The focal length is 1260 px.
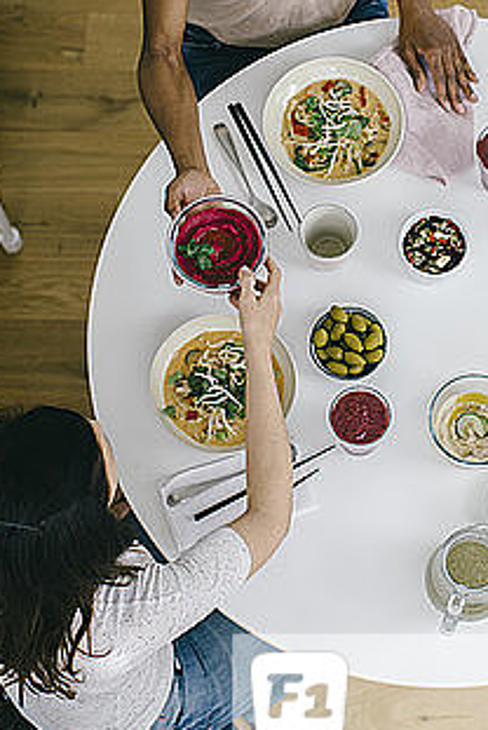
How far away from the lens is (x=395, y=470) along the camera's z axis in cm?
178

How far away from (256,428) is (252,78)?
605 millimetres

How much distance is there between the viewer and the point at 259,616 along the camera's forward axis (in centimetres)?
174

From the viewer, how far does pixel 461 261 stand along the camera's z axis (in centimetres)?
183

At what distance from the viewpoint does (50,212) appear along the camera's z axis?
274cm

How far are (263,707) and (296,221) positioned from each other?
0.85m

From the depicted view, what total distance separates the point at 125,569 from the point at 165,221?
0.55m

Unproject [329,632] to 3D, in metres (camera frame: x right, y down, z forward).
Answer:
(0.12, 0.36, 1.74)

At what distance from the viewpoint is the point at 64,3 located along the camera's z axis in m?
2.86

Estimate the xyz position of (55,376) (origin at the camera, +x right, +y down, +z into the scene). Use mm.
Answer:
(-389, 22, 2651)

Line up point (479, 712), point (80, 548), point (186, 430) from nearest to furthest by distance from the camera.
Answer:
1. point (80, 548)
2. point (186, 430)
3. point (479, 712)

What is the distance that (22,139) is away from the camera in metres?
2.79

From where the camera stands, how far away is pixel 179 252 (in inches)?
69.1

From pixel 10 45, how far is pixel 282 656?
1567mm

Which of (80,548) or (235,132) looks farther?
(235,132)

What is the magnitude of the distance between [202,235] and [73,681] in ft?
2.00

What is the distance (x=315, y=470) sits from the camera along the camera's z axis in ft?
5.84

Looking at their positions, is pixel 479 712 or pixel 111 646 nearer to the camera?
pixel 111 646

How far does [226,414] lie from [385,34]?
67 cm

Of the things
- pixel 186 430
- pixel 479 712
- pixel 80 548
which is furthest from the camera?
pixel 479 712

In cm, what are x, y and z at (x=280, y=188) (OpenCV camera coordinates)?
(5, -27, 191)

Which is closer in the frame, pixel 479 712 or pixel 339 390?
pixel 339 390

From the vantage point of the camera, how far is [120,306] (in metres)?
1.87
